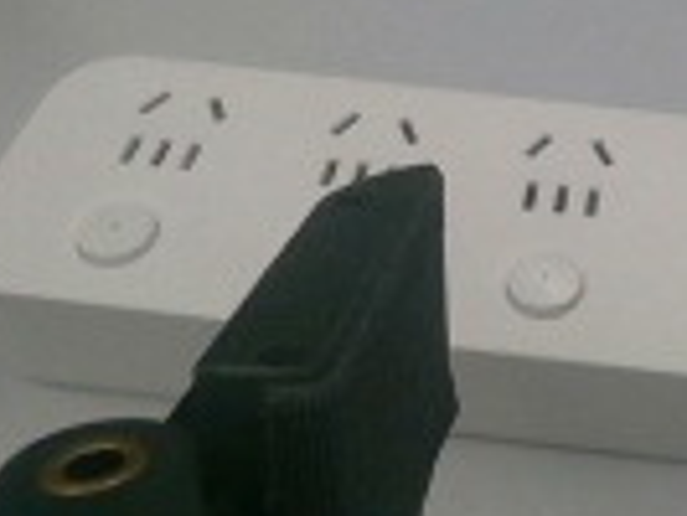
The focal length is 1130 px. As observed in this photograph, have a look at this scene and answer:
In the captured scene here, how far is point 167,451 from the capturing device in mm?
72

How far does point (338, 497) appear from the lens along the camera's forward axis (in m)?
0.07

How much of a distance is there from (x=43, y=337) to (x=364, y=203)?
0.15 meters

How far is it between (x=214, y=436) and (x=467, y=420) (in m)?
0.16

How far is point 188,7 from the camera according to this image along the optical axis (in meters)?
0.33

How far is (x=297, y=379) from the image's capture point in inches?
2.83

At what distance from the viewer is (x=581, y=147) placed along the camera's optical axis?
0.770 ft

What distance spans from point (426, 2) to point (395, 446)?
253 mm

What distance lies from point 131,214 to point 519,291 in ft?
0.26

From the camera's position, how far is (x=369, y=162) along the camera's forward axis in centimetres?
24.0

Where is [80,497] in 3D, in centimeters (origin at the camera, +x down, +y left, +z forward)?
(1.3, 1.4, 6.9)

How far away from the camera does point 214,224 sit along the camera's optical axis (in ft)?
0.77

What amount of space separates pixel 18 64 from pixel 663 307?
19.3 centimetres

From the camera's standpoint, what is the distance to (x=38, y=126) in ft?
0.84

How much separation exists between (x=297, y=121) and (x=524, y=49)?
0.08 meters

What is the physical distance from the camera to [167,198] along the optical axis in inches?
9.42

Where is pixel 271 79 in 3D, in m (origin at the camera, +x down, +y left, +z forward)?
(-0.040, 0.015, 0.259)

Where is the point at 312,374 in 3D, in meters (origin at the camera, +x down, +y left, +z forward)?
(0.007, 0.001, 0.073)
